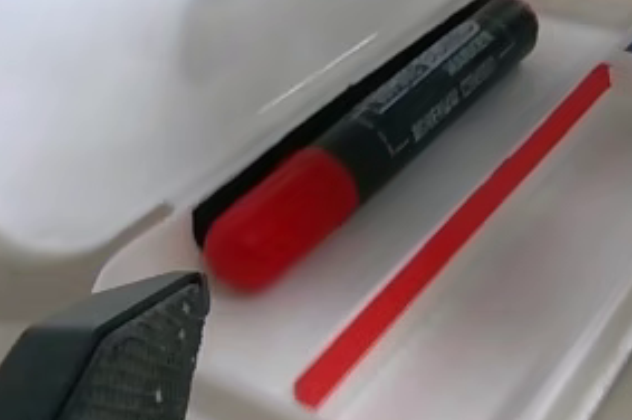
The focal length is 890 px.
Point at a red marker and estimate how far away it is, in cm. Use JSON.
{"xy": [286, 215], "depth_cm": 18.6}
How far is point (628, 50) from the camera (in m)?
0.240
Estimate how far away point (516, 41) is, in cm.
24.9
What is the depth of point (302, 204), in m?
0.189
